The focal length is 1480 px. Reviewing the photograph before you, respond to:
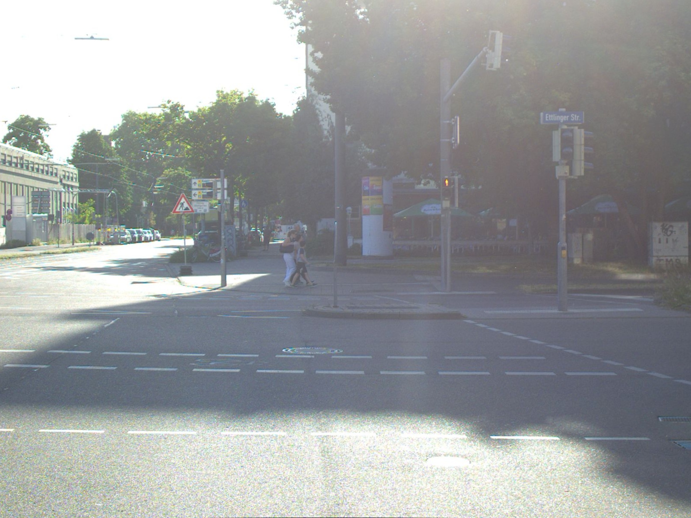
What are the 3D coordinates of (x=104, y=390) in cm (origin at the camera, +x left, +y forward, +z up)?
(236, 1449, -129)

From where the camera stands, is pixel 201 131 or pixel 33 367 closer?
pixel 33 367

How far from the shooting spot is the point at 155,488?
899 cm

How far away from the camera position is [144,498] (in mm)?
8630

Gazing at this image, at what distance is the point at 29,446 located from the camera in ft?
34.8

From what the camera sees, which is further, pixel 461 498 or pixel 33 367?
pixel 33 367

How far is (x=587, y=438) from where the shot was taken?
38.1 ft

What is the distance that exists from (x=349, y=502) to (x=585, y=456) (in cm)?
274

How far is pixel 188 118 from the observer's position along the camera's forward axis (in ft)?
254

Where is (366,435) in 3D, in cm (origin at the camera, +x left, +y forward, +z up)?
(-16, 1145, -136)

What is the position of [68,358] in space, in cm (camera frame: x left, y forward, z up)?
(328, 1748, -117)

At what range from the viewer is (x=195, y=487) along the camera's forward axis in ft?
29.7

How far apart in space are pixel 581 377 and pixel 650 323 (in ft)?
24.6

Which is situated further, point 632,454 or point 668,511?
point 632,454

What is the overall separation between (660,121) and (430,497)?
117 feet

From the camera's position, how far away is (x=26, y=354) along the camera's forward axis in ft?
58.2

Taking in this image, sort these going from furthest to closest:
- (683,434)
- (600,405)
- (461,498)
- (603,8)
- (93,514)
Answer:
(603,8) → (600,405) → (683,434) → (461,498) → (93,514)

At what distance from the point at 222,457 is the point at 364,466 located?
1056 millimetres

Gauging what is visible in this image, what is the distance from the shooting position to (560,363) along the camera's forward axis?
17793mm

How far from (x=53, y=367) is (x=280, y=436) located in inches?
229

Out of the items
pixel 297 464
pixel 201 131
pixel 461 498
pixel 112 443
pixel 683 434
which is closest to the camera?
pixel 461 498

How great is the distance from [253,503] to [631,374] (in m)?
8.79

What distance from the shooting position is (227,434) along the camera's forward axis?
11548 mm
